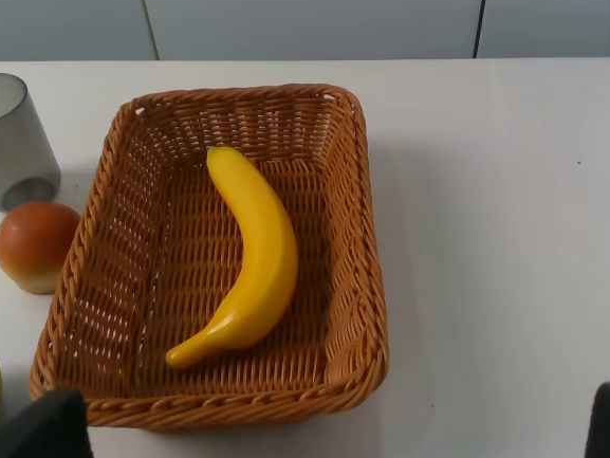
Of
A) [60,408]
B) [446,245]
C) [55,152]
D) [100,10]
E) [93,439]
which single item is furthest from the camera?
[100,10]

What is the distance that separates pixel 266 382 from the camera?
408 mm

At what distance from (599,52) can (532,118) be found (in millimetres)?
238

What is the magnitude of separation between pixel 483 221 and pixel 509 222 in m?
0.020

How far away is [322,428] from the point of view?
1.298 feet

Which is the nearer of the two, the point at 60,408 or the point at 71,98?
the point at 60,408

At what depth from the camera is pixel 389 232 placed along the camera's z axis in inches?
19.94

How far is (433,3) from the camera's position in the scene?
0.744 m

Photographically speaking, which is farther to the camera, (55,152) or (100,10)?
(100,10)

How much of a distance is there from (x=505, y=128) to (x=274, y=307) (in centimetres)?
30.5

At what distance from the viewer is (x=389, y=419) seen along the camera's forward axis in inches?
15.66

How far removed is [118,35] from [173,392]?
56.6 centimetres

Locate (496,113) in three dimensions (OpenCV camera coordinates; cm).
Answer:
(18.0, -10.8, 60.3)

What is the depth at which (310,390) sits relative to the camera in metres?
0.337

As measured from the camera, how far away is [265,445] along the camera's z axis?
0.390 metres

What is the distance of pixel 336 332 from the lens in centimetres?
40.9

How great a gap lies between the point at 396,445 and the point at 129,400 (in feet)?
0.530

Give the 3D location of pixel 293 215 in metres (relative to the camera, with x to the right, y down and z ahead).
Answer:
(-0.009, -0.011, 0.512)

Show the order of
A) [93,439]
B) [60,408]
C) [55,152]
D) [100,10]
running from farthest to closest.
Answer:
[100,10], [55,152], [93,439], [60,408]

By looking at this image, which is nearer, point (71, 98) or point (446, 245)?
point (446, 245)

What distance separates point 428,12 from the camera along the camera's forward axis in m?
0.752

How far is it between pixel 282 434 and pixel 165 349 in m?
0.099

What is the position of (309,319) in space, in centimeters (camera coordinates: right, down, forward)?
(0.3, 6.3, 43.9)
